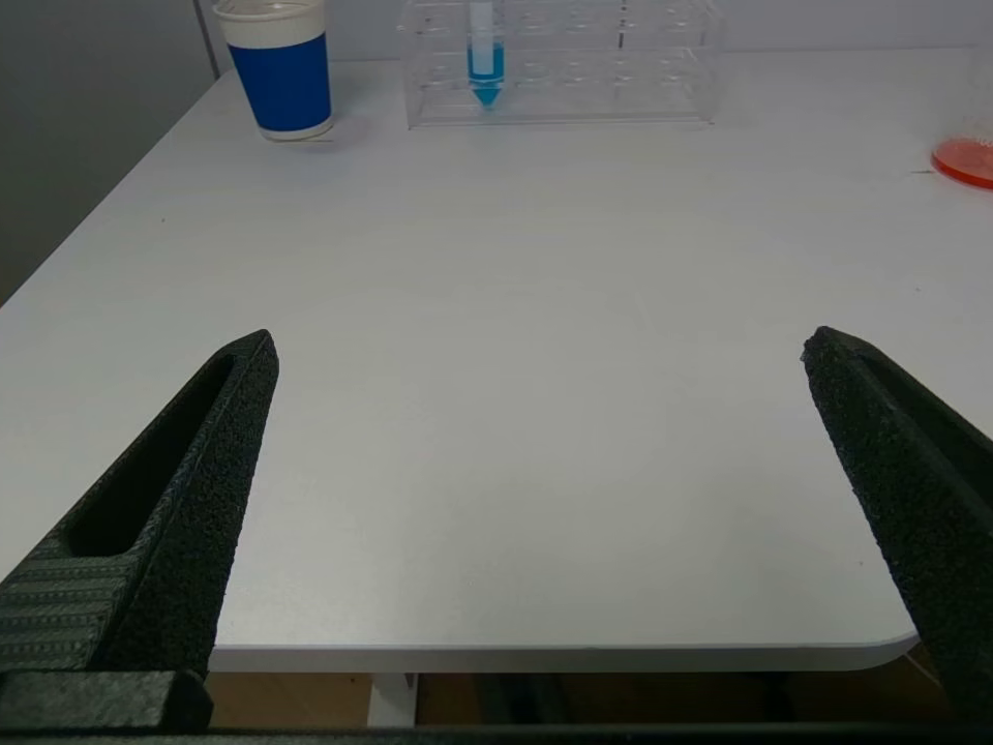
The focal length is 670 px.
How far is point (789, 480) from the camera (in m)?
0.264
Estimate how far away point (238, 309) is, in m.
0.365
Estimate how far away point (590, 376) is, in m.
0.314
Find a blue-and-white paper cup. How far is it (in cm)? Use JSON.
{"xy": [253, 34], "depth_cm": 47.8}
